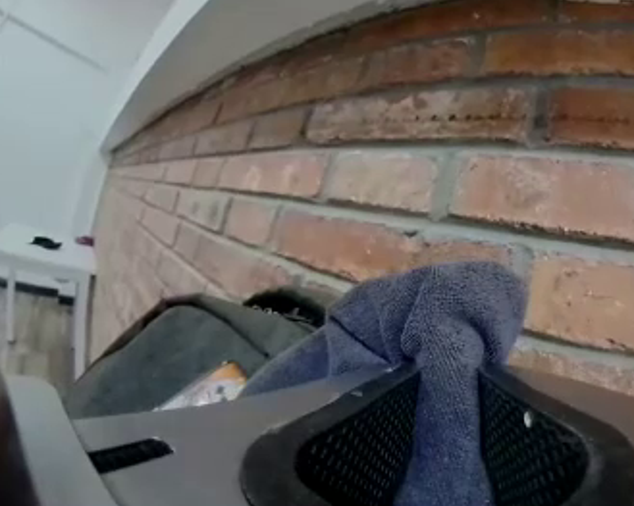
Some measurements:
Prompt: between the spot at (x=245, y=287) and the spot at (x=459, y=381) which is further from camera
Response: the spot at (x=245, y=287)

Prompt: What is the direct line distance between the spot at (x=322, y=68) and the spot at (x=407, y=447)?
Response: about 37.0 cm

Prompt: Give the 3D distance separating the spot at (x=245, y=287) and the spot at (x=555, y=50).
Response: about 36.2 cm

Prompt: i need the depth for the spot at (x=555, y=50)
Response: about 12.6 cm

Prompt: Out of the spot at (x=322, y=68) and the spot at (x=590, y=97), which one is the farther away?
Response: the spot at (x=322, y=68)

Prompt: How much distance separates the camera from the spot at (x=185, y=245)?
Response: about 50.2 cm

Prompt: The spot at (x=459, y=381) to the spot at (x=590, y=97), how far?
Response: about 18.5 cm

